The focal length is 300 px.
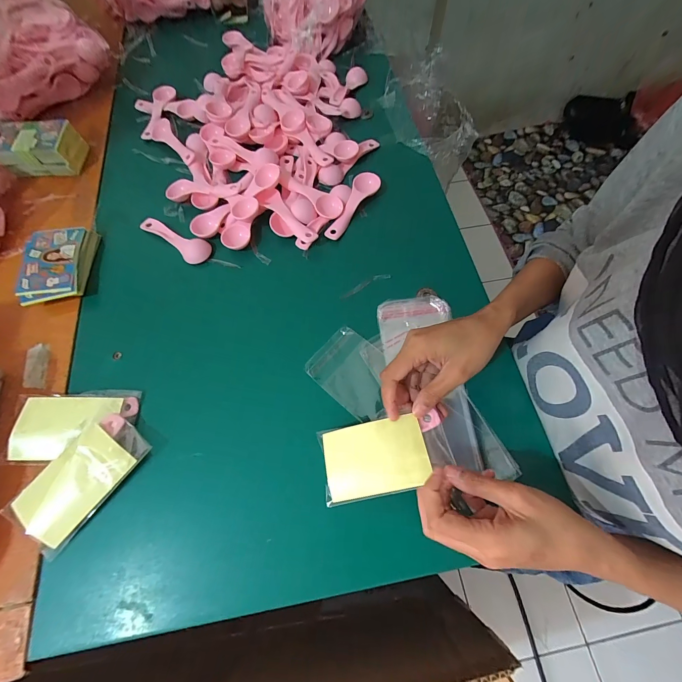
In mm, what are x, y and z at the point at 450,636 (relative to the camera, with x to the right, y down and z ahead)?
(109, 295, 299)

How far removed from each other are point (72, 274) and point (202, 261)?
0.481 feet

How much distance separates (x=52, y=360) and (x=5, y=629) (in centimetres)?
23.7

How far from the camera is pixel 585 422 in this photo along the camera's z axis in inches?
9.80

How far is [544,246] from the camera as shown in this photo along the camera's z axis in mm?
328

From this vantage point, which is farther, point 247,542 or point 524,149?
point 524,149

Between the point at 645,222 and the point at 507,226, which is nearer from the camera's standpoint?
the point at 645,222

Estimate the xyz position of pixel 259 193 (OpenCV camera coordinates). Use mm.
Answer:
(-104, -188, 381)

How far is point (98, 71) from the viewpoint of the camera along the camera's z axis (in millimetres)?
483

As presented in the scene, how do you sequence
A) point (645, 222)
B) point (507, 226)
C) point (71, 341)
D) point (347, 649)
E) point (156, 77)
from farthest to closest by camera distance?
point (507, 226), point (156, 77), point (71, 341), point (347, 649), point (645, 222)

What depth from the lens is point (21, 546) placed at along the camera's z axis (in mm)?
268

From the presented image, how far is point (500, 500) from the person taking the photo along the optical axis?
223mm

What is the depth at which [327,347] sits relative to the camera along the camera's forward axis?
333mm

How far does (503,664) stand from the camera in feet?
0.824

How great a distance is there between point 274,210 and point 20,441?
357 mm

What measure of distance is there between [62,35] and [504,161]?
157.0cm

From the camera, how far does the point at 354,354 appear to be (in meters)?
0.327

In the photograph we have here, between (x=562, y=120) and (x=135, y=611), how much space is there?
197.9 cm

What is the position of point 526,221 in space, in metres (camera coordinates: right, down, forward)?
(0.814, -0.525, 1.316)

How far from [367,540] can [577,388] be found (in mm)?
224

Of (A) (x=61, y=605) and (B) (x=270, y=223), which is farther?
(B) (x=270, y=223)

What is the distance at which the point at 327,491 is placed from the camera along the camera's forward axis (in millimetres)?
272

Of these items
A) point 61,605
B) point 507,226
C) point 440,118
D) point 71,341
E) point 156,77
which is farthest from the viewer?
point 507,226
